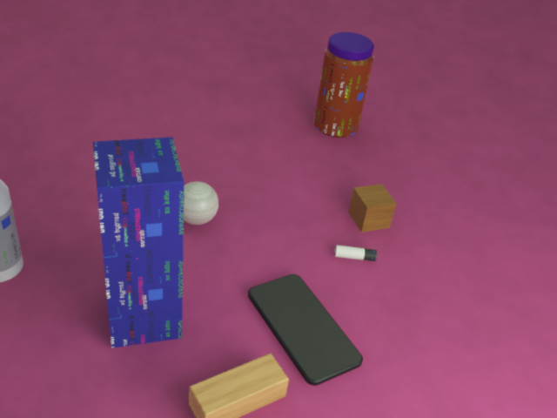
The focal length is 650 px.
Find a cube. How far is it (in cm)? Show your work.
Pixel: (372, 207)
Opposite edges: (369, 185), (375, 229)
Span in pixels = sqrt((375 - 369)**2 + (229 - 185)**2) = 44 px
Real span ~ 5.8 cm
Distance = focal length * real span / span in pixels = 650 * 5.8 / 44 = 85.7 cm
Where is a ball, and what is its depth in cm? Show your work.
Pixel: (199, 203)
Opposite edges: (201, 182), (201, 224)
Span in pixels = 224 - 182 = 42 px
Real span ~ 5.1 cm
Distance = focal length * real span / span in pixels = 650 * 5.1 / 42 = 78.9 cm
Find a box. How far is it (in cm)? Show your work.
Pixel: (141, 238)
Opposite edges: (102, 244), (183, 237)
Span in pixels = sqrt((183 - 102)**2 + (244 - 237)**2) = 81 px
Real span ~ 7.1 cm
Distance = focal length * real span / span in pixels = 650 * 7.1 / 81 = 57.0 cm
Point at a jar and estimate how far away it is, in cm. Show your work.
Pixel: (343, 84)
Opposite edges: (335, 137), (352, 33)
Span in pixels = sqrt((352 - 335)**2 + (137 - 33)**2) = 105 px
Real span ~ 15.6 cm
Distance = focal length * real span / span in pixels = 650 * 15.6 / 105 = 96.6 cm
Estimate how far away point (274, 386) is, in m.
0.610
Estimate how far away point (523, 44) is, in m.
1.365
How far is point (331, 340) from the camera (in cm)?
68.5
